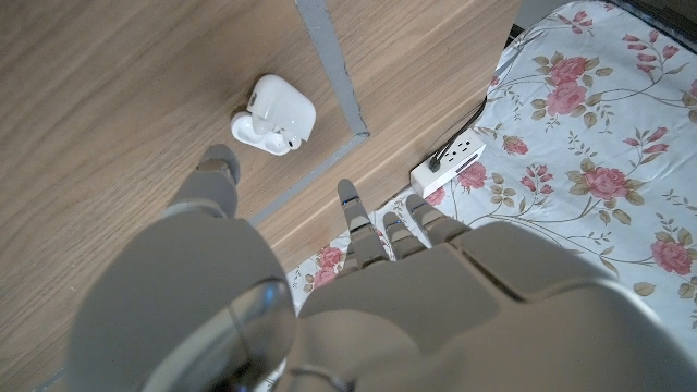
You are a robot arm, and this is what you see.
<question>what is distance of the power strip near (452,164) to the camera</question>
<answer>About 0.455 m from the camera.</answer>
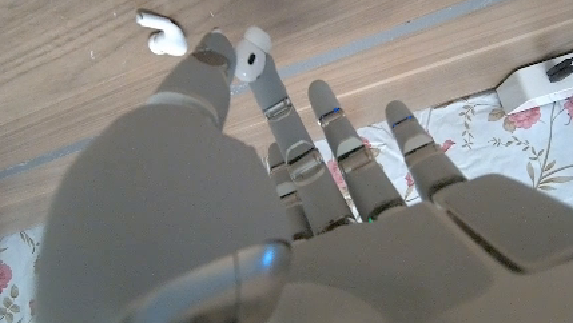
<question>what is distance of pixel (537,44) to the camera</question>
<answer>About 0.329 m from the camera.</answer>
